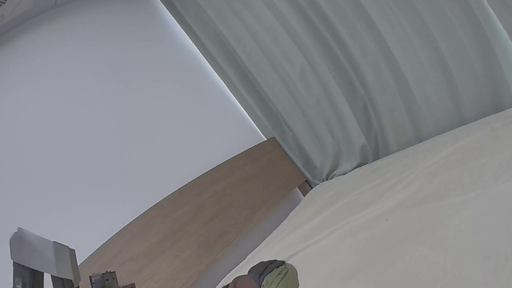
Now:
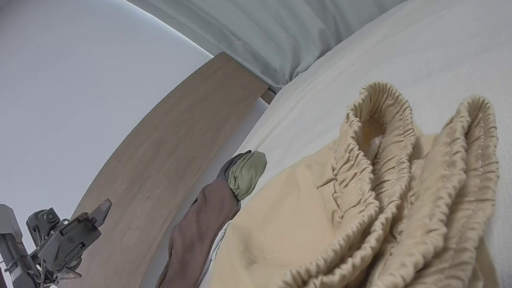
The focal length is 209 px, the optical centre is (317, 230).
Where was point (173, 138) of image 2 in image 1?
[212, 209]
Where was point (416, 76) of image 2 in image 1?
[431, 287]
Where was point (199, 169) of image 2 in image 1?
[229, 243]
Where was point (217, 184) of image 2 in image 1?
[249, 284]
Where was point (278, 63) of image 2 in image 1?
[319, 162]
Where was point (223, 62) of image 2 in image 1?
[271, 148]
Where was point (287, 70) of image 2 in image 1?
[325, 169]
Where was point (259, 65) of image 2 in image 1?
[302, 159]
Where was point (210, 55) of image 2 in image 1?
[262, 136]
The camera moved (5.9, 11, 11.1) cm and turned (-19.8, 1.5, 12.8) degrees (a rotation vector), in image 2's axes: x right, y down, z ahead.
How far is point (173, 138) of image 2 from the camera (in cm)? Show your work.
In image 1: (212, 209)
Lens distortion: too large to triangulate
Depth by eye ≈ 81.0 cm
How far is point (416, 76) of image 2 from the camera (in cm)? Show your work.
In image 1: (431, 287)
Lens distortion: too large to triangulate
Depth by eye ≈ 17.8 cm
